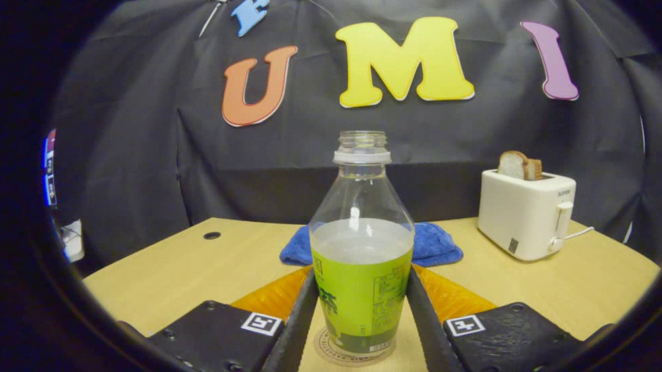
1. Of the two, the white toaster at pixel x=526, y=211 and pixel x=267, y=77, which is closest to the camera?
the white toaster at pixel x=526, y=211
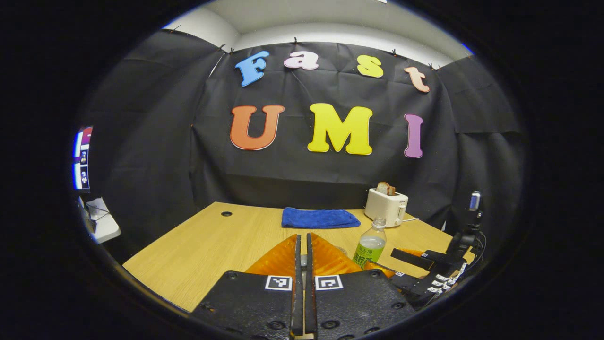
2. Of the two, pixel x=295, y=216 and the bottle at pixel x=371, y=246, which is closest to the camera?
the bottle at pixel x=371, y=246
